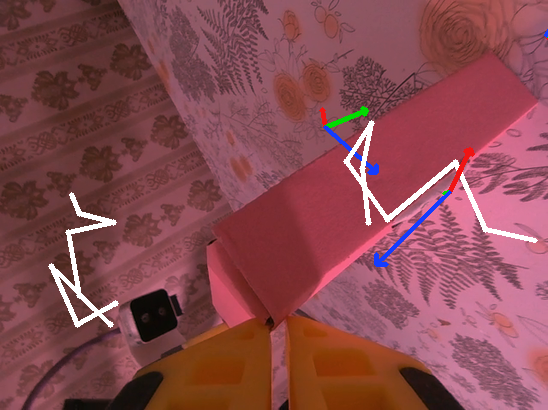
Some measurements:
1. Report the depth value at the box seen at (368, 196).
That's 9.8 centimeters.
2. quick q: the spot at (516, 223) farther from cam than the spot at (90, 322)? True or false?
false
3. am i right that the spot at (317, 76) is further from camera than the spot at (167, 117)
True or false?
false
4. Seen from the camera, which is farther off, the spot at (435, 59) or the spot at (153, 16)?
Probably the spot at (153, 16).
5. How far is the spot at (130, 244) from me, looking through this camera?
62.5 centimeters from the camera.
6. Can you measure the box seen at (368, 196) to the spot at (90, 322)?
Just about 65.7 centimeters.
